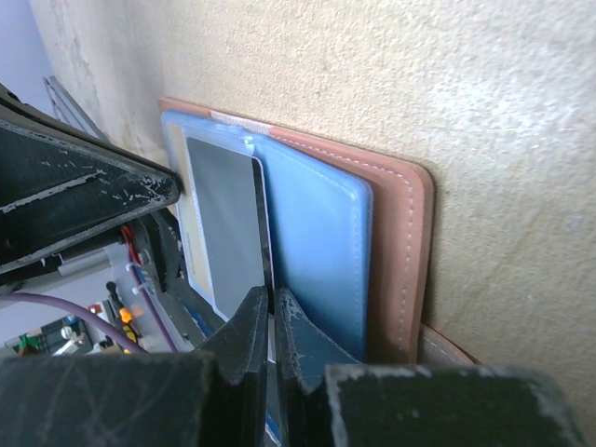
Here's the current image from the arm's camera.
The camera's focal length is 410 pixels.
> Determine whether the point at (199, 32) is positioned farther from the camera than the point at (554, 183).
Yes
> Which has the larger depth value, the point at (318, 331) or the point at (587, 214)?
point at (318, 331)
> is the point at (215, 188) nearer to camera compared to the point at (395, 83)
No
> distance camera the point at (548, 159)
Measure in mm. A rough figure will do. Just the number.
65
> The point at (554, 183) to the point at (587, 214), how far? Measure in mm. A rough figure will do. Just the number.
6
> What is the Euclidean distance between the point at (215, 188) and the point at (199, 32)? Measure in mm. A rough figure will do. Just the number.
57
